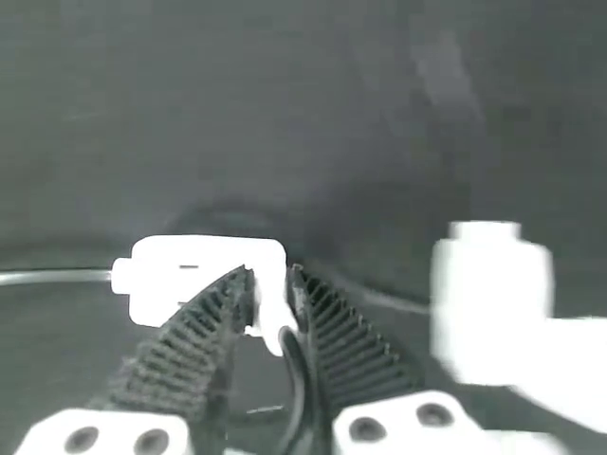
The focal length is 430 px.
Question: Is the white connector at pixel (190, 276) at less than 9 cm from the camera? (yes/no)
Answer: No.

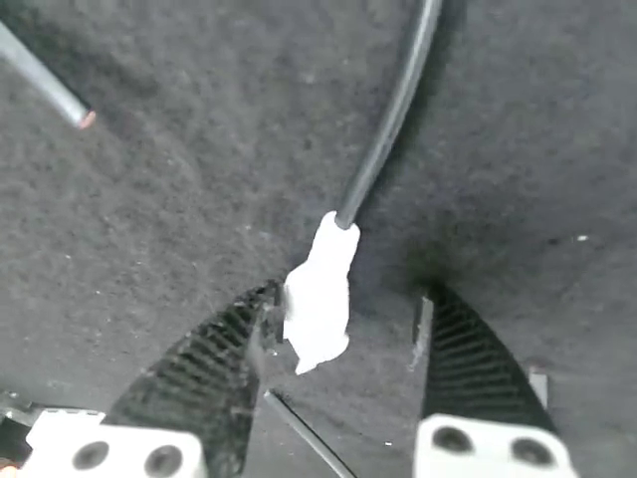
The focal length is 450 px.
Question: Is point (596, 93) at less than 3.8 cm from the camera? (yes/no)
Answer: No.

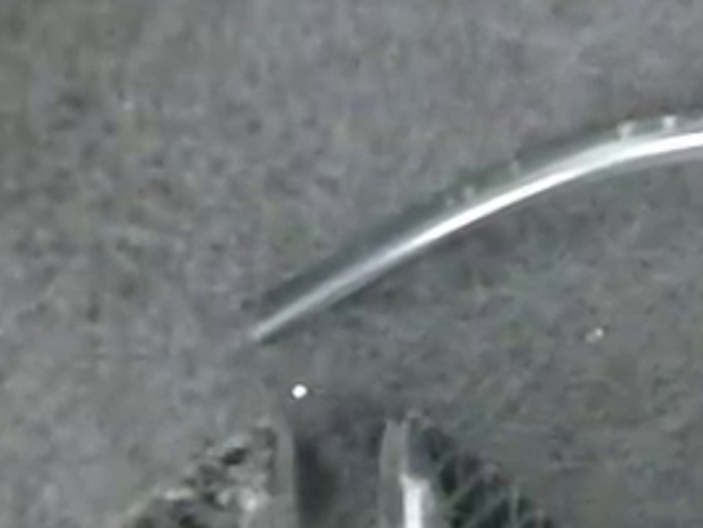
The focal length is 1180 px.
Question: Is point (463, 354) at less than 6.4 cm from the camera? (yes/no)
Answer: No.

